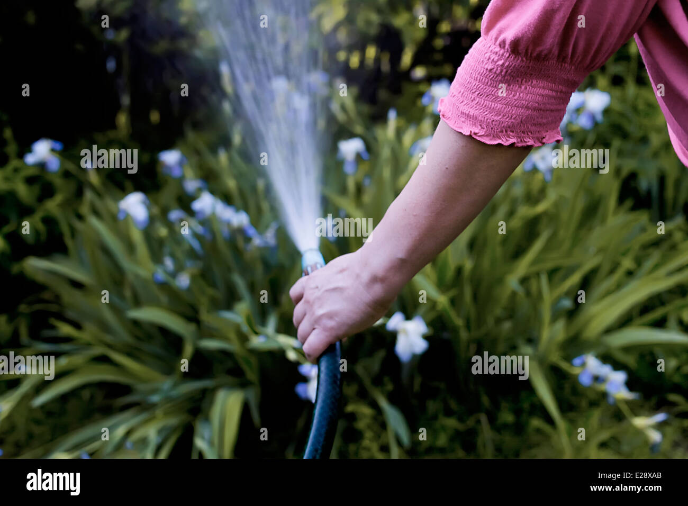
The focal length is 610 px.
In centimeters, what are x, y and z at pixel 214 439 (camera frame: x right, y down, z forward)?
(-39, 57, 185)

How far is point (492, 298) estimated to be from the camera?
2129 millimetres

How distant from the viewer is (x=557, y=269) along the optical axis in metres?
2.30

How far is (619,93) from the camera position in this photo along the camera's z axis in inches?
128

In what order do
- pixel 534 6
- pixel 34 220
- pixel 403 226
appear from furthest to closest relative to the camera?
pixel 34 220, pixel 403 226, pixel 534 6

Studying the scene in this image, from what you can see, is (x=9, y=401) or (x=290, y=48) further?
(x=290, y=48)

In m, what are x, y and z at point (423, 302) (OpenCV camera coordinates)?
(0.28, 0.17, 2.12)

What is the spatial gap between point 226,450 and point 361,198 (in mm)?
1263

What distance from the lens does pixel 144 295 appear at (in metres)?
2.25

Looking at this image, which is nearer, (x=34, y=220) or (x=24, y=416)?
(x=24, y=416)

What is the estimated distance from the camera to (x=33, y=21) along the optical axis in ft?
10.0

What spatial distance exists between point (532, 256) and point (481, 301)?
0.24m

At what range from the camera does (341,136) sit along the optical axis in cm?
324

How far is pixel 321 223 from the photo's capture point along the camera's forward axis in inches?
85.6

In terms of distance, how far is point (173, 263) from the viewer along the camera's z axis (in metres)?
2.32

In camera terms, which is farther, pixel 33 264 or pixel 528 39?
pixel 33 264

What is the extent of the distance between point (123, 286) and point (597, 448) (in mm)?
1820

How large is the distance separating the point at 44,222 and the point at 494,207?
1.99 m

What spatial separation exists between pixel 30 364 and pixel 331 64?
2190 mm

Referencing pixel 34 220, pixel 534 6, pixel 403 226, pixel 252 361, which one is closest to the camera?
pixel 534 6

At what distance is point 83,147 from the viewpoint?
3.14 meters

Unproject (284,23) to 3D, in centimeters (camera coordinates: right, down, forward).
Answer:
(-30, -118, 312)

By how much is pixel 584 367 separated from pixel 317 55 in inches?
87.2
